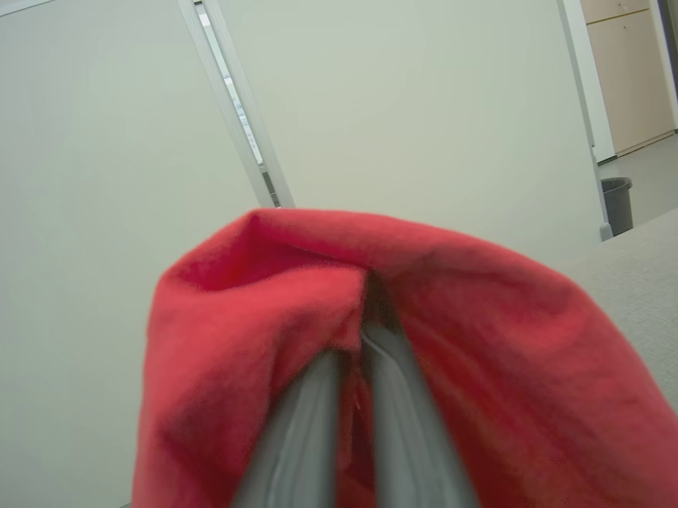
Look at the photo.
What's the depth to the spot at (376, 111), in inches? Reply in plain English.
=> The estimated depth of the spot at (376, 111) from the camera is 36.8 inches.
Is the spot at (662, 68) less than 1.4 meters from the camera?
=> no
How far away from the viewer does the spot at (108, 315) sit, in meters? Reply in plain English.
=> Along the camera's viewing axis, the spot at (108, 315) is 0.843 meters out.
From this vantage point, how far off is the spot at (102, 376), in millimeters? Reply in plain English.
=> The spot at (102, 376) appears at a camera distance of 853 millimeters.
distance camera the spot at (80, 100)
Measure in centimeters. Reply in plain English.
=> The range from the camera to the spot at (80, 100) is 78.4 centimeters.
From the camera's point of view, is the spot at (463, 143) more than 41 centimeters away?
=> yes
